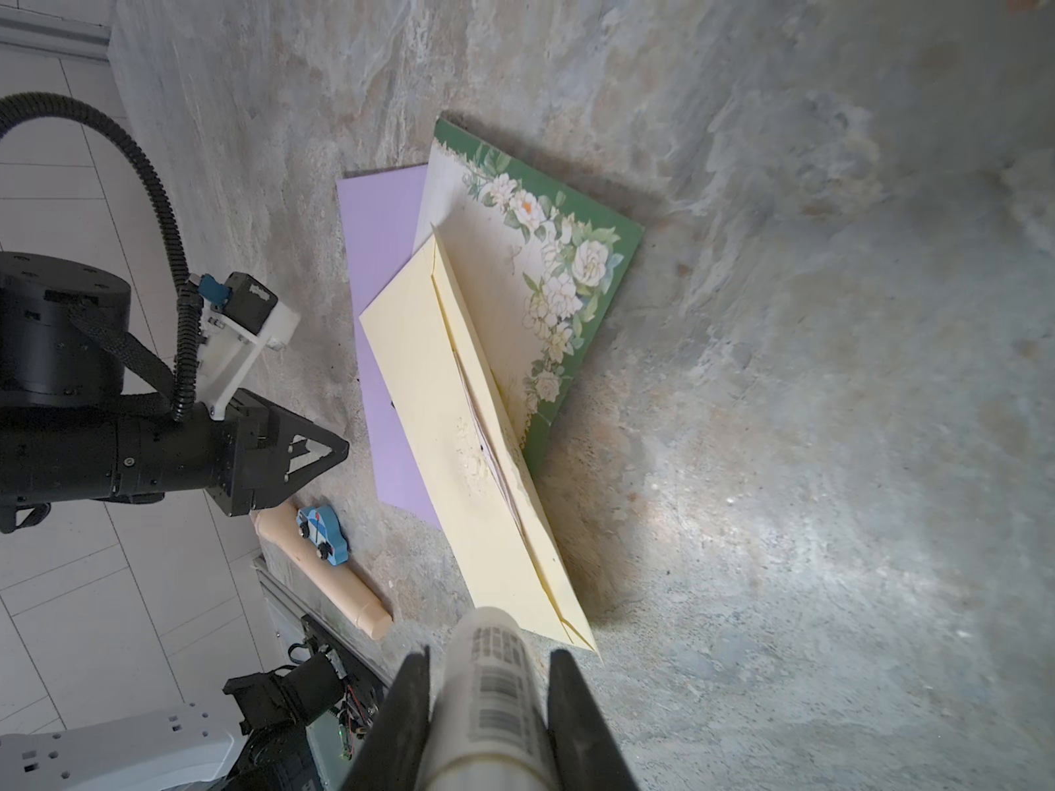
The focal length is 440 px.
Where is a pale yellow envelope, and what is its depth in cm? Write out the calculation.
Position in the image: (418, 327)
Opposite edges: (398, 274), (536, 632)
Apparent span = √((536 − 398)² + (632 − 274)²) = 384 px
Physical span ≈ 21.8 cm
Depth = focal length × physical span ÷ apparent span = 440 × 21.8 ÷ 384 = 25.0 cm
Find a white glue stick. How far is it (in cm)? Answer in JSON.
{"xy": [488, 748], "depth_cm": 6.5}
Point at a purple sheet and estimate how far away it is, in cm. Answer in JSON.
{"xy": [378, 199], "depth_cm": 26.5}
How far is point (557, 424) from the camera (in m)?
0.22
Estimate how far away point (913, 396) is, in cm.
12.8
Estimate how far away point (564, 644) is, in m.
0.27
